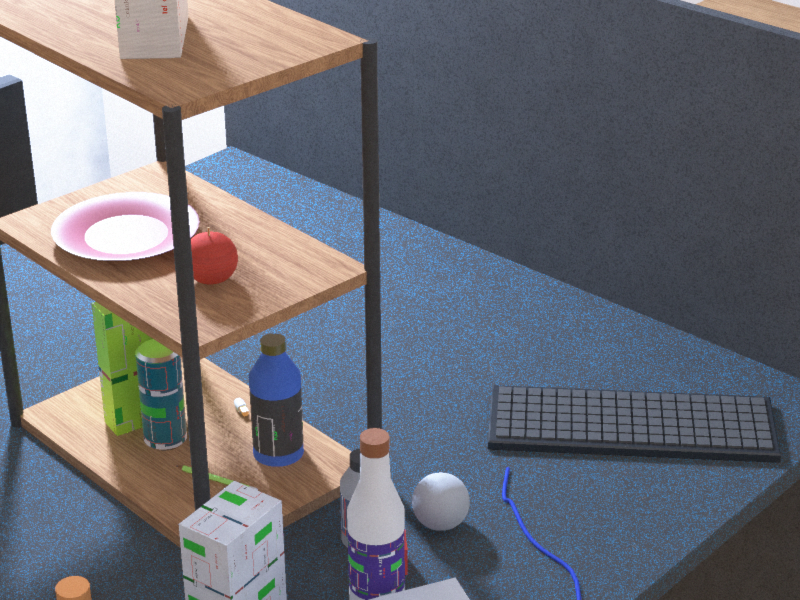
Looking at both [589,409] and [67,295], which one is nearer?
[589,409]

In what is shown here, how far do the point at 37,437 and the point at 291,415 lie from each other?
34.6cm

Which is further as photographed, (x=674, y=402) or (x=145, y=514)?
(x=674, y=402)

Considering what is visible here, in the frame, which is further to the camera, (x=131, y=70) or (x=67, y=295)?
(x=67, y=295)

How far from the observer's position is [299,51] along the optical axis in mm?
1750

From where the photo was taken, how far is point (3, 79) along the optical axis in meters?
2.82

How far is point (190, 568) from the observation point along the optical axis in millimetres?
1753

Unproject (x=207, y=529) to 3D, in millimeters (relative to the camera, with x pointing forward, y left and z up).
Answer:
(1723, 196, -233)

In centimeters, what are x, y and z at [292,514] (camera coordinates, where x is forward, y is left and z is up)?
(197.4, 12.5, -25.0)

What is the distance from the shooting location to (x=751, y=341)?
89.52 inches

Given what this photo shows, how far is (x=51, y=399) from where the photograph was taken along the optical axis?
7.151 feet

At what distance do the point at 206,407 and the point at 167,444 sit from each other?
0.11 metres

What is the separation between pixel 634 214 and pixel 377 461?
75.0cm

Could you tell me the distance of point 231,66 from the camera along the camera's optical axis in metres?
1.72

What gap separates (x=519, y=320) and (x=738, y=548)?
461 mm

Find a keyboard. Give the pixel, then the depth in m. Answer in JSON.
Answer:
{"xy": [633, 423], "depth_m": 2.128}

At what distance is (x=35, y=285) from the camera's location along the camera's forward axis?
2470mm

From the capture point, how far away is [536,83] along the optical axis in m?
2.36

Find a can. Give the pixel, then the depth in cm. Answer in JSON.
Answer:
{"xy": [161, 396], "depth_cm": 203.5}
